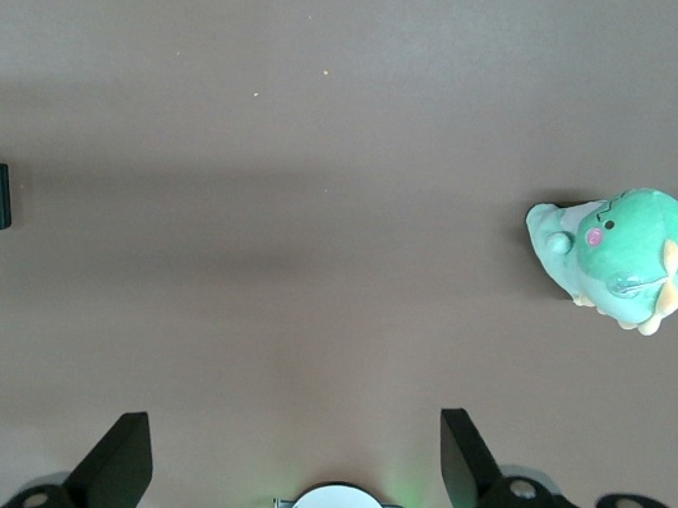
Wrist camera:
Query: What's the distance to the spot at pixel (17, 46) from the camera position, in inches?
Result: around 21.6 in
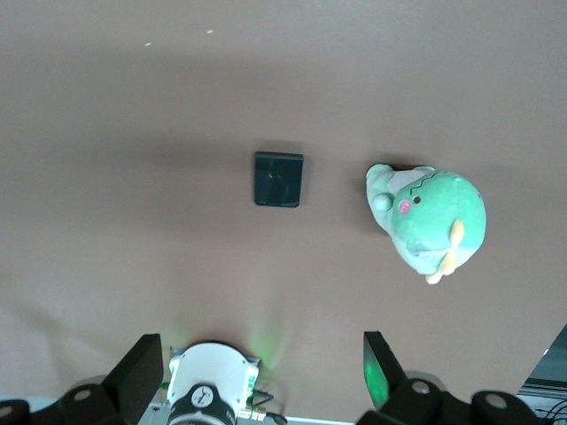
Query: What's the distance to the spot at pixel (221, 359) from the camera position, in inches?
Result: around 26.7 in
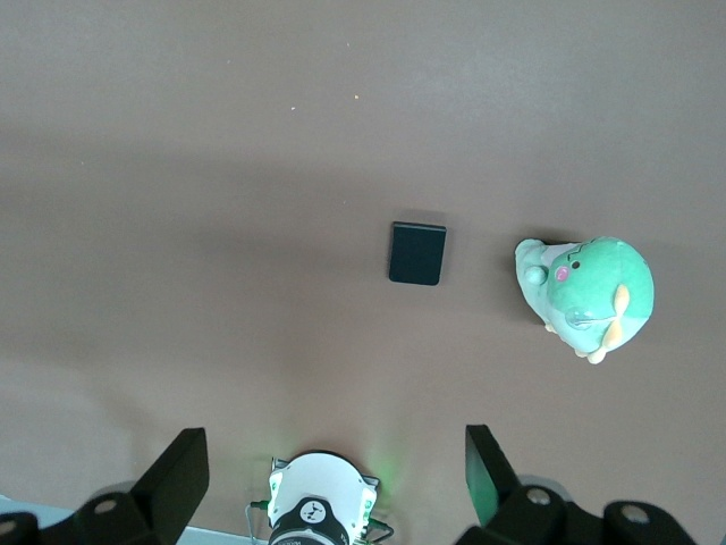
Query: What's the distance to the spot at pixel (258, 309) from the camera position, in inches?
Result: around 26.3 in
